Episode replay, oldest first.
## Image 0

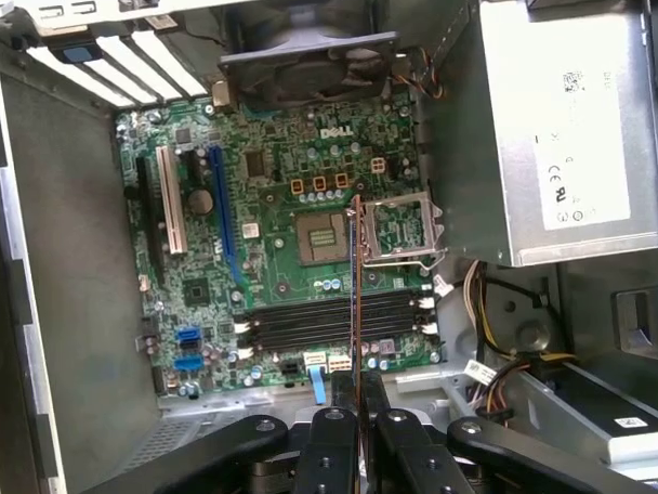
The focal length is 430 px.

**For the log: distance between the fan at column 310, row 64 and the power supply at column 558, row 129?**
I'd say 13.3 centimeters.

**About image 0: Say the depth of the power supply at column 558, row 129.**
About 20.8 centimeters from the camera.

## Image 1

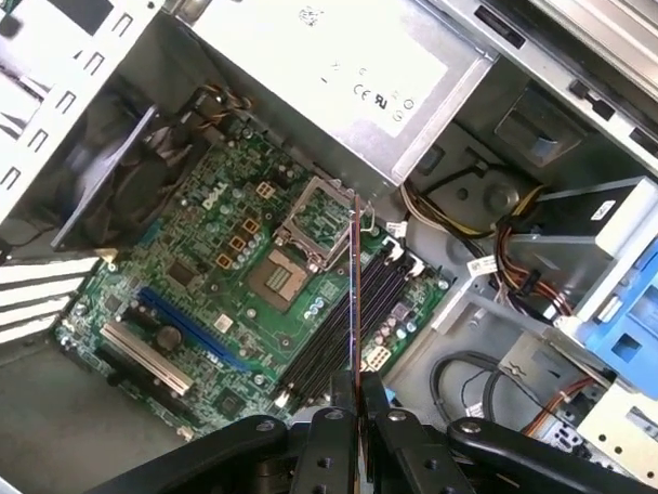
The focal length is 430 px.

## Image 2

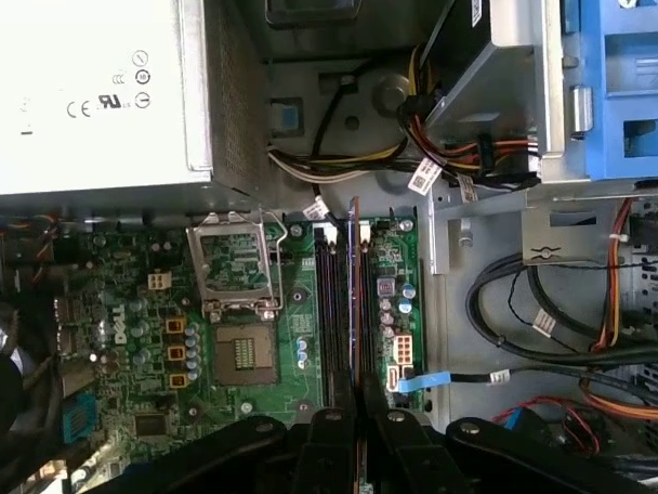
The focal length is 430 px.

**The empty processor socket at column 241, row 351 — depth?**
That's 28.3 centimeters.

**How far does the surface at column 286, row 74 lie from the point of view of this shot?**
Somewhere near 28.9 centimeters.

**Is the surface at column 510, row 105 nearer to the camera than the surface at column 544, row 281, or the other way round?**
The surface at column 510, row 105 is closer.

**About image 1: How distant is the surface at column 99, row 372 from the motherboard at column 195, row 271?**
It comes to 12.2 centimeters.

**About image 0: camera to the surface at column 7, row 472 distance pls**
19.9 centimeters, roughly.

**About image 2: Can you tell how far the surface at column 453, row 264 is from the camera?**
The camera is 29.5 centimeters from the surface at column 453, row 264.

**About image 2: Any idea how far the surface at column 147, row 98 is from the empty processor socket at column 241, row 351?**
approx 18.6 centimeters

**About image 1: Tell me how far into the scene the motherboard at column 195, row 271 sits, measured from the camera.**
35.6 centimeters.

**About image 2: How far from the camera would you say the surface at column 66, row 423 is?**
Maybe 25.8 centimeters.

